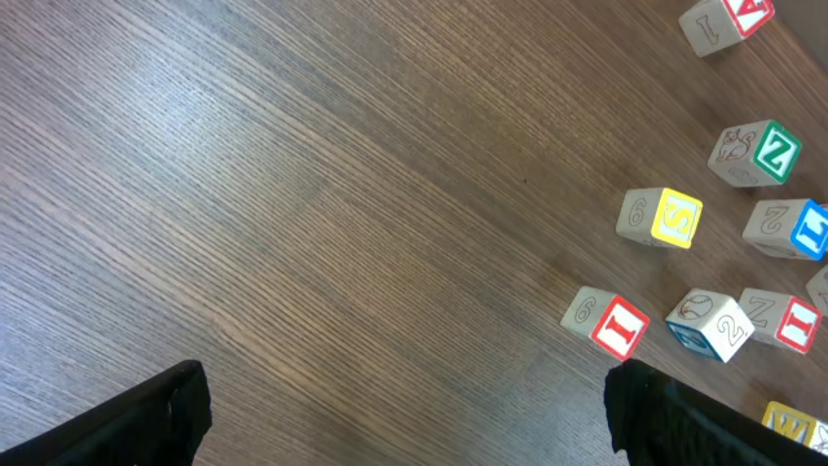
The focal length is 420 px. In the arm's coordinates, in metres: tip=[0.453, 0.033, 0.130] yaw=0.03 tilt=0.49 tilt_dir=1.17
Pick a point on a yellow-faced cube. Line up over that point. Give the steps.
Yellow-faced cube: pixel (660, 215)
Going straight down, the gripper lands at: (357, 290)
Error right in the picture ~ 0.169 m
Error up in the picture ~ 0.044 m
Picture right, in the arm's axes = (cos(yaw), sin(yaw)) = (cos(0.03), sin(0.03)) = (1.000, 0.030)
Picture up, in the arm's axes = (-sin(yaw), cos(yaw)) = (-0.030, 1.000)
Move = error right * picture right + error up * picture up = 0.169 * (1.000, 0.030) + 0.044 * (-0.030, 1.000) = (0.168, 0.049) m
New position = tip + move = (0.453, 0.033) + (0.168, 0.049) = (0.621, 0.082) m
Length of the move = sqrt(0.168**2 + 0.049**2) = 0.175 m
Lined up already (within 0.02 m)? 0.175 >= 0.02, so no
